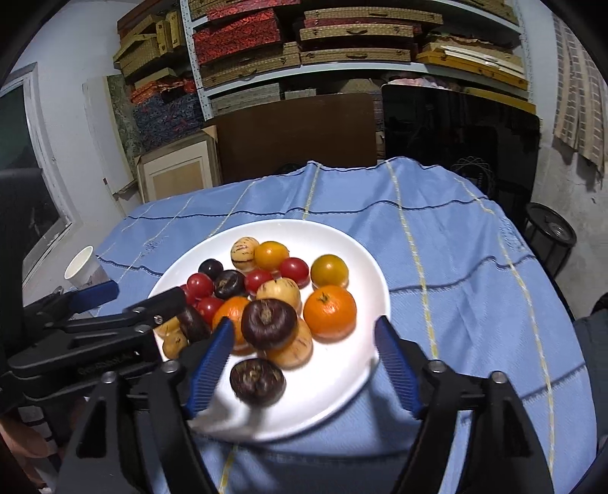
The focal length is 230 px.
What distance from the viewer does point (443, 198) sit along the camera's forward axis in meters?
0.345

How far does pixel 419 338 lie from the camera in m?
0.186

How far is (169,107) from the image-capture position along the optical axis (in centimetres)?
103.8

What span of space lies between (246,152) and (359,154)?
588 mm

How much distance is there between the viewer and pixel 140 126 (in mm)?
1103

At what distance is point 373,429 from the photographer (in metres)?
0.136

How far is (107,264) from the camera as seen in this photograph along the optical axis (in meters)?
0.362

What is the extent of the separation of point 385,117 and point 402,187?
74.5 cm

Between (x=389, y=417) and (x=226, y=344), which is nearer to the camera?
(x=226, y=344)

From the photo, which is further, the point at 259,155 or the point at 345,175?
the point at 259,155

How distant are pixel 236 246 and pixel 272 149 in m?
1.011

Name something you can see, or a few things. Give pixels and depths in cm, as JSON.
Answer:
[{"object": "melon", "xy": [290, 351], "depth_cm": 16.5}, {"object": "dark purple fruit", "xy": [257, 380], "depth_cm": 15.3}, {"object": "plate", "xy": [364, 258], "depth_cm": 23.1}]

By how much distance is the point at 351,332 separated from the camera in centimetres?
19.6

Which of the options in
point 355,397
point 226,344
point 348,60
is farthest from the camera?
point 348,60

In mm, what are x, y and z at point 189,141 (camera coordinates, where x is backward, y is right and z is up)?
(-1071, -650, 659)

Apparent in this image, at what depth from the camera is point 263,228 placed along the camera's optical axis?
30.1 cm

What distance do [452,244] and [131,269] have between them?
512 mm

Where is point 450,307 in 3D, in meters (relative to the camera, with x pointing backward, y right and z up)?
(-0.199, 0.145, -0.049)
